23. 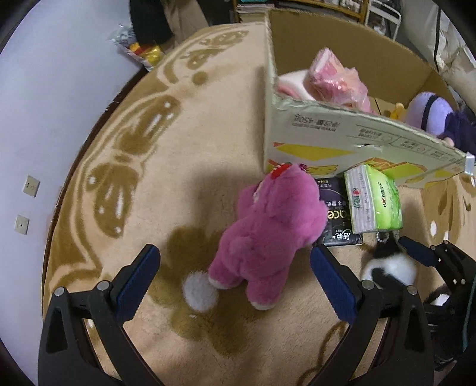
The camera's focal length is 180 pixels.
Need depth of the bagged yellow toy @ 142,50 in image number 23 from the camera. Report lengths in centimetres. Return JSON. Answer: {"answer_cm": 66.2}
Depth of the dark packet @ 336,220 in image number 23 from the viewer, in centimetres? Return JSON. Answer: {"answer_cm": 14.1}
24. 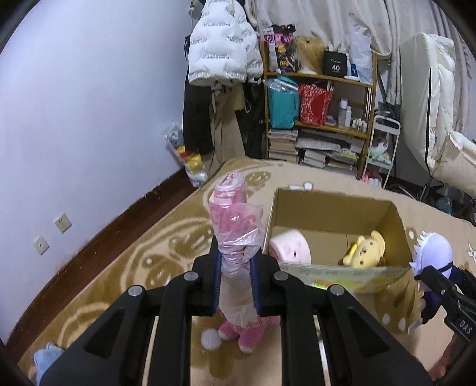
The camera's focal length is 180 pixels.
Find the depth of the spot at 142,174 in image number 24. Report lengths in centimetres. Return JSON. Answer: {"answer_cm": 108.3}
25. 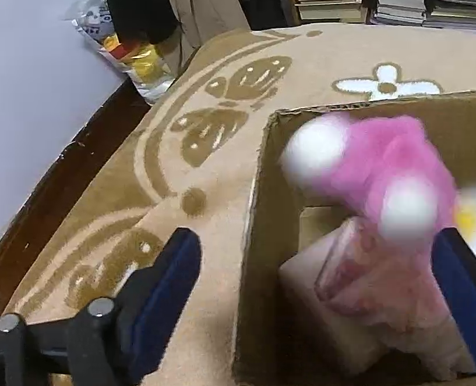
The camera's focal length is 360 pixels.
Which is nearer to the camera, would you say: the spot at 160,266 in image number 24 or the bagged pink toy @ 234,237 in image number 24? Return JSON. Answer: {"answer": "bagged pink toy @ 234,237 in image number 24"}
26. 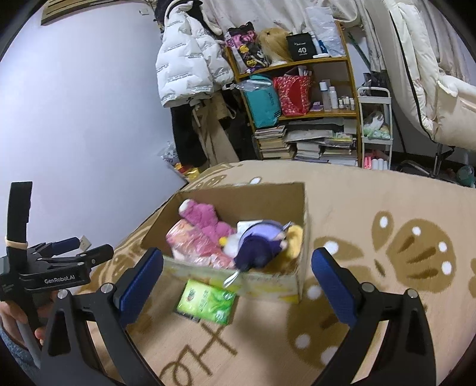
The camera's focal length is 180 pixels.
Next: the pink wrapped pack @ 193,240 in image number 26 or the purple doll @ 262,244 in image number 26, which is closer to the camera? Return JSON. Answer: {"answer": "purple doll"}
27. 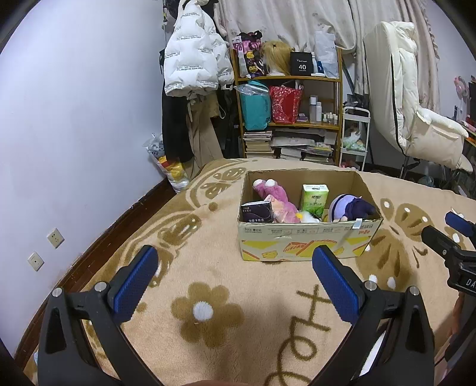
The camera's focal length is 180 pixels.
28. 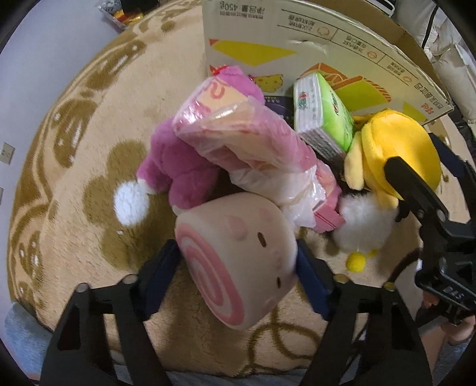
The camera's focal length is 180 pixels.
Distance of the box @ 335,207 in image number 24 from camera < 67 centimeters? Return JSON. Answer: {"answer": true}
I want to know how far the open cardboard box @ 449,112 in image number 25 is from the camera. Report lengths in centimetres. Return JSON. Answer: {"answer_cm": 16.8}
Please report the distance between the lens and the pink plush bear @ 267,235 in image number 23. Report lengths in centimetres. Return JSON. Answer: {"answer_cm": 12.0}
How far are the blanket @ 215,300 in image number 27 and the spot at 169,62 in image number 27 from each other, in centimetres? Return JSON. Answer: {"answer_cm": 102.7}
